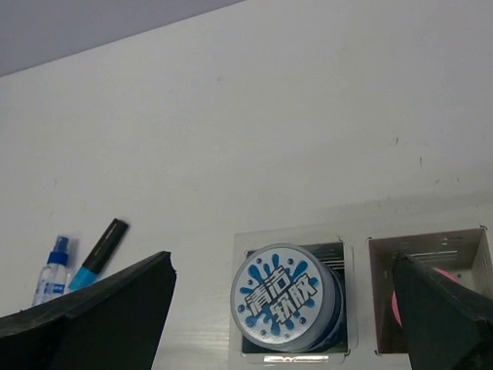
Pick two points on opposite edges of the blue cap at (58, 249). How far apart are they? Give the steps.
Physical size ≈ 3.5 cm
Opposite edges: (57, 263), (60, 237)
Apparent size = sqrt((60 - 57)^2 + (263 - 237)^2) = 26 px
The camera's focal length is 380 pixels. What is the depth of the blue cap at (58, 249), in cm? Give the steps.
Distance from the camera = focal length * physical size / apparent size = 380 * 3.5 / 26 = 51.2 cm
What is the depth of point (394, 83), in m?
0.454
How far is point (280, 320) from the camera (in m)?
0.224
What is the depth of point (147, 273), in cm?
12.4
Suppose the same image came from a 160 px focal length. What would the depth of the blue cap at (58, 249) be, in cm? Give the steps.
Distance from the camera = focal length * physical size / apparent size = 160 * 3.5 / 26 = 21.5 cm
